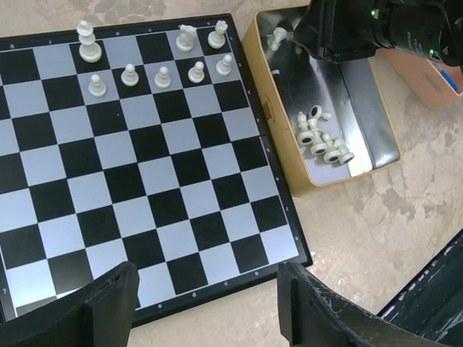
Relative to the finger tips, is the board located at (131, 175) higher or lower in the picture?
Higher.

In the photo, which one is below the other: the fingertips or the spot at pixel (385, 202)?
The fingertips.

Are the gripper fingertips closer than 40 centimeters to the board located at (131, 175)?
Yes.

